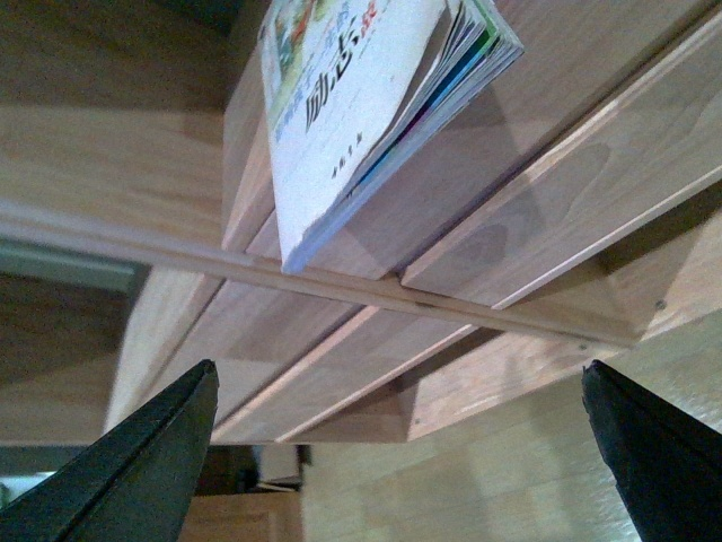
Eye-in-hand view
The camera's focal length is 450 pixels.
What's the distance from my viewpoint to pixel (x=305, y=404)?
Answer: Close to 73.2 cm.
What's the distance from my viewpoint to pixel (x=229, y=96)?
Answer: Close to 43.5 cm.
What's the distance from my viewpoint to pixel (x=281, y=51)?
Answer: Close to 27.6 cm.
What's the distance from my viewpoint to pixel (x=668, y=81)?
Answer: Close to 27.7 cm.
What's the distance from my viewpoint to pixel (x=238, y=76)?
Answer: Close to 42.0 cm.
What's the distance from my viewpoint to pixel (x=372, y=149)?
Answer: Close to 16.6 cm.
